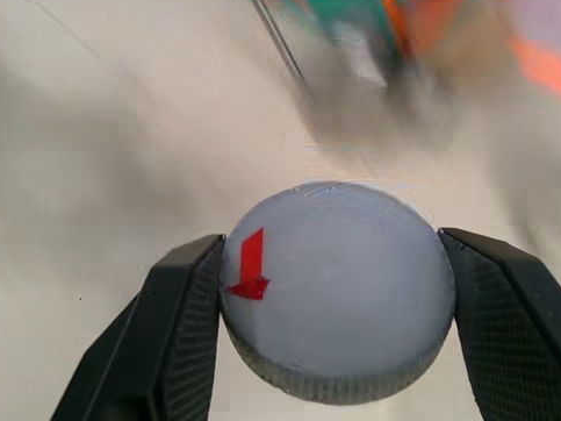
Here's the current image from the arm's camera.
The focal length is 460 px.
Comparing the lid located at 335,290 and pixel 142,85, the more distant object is pixel 142,85.
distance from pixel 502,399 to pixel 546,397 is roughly twelve millimetres
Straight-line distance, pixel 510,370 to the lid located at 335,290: thirty-one millimetres.
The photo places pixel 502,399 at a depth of seventy-two millimetres.
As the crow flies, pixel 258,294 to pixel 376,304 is twenty-two millimetres.
